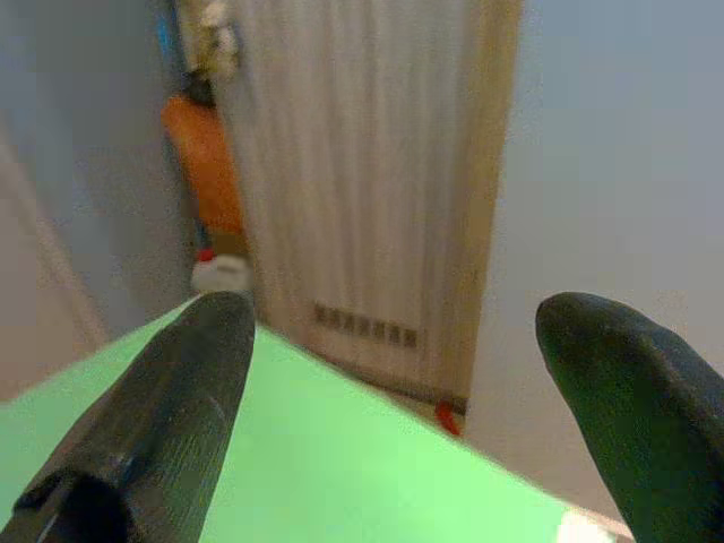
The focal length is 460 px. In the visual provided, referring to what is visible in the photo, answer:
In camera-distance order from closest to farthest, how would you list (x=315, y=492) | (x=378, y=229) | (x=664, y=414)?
(x=664, y=414) < (x=315, y=492) < (x=378, y=229)

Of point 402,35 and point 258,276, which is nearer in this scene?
point 402,35

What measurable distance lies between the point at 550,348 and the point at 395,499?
0.268 metres

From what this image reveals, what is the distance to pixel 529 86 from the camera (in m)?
0.462

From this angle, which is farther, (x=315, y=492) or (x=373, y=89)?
(x=373, y=89)

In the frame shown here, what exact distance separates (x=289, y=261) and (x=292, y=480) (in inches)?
25.33

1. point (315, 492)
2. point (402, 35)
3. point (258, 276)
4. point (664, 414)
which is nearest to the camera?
point (664, 414)

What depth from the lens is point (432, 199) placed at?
0.770m

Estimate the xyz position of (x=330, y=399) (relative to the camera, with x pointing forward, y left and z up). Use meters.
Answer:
(0.402, 0.030, -0.111)

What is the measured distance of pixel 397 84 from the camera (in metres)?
0.685

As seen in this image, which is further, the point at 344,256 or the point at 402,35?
the point at 344,256

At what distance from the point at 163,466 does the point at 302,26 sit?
0.752 meters

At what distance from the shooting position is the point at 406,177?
2.508 ft

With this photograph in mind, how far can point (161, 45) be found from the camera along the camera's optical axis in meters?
0.986

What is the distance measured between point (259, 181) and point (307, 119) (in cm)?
16.6

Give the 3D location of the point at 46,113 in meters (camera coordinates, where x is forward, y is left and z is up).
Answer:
(0.824, 0.569, 0.284)

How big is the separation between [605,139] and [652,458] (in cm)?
46.6

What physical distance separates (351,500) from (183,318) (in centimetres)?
28.6

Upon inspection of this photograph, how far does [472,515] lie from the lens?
12.26 inches

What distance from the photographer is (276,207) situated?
893mm

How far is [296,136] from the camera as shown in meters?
0.799

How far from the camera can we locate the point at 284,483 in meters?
0.339

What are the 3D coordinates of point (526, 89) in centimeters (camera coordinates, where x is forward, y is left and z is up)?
(46.4, -16.3, 18.4)
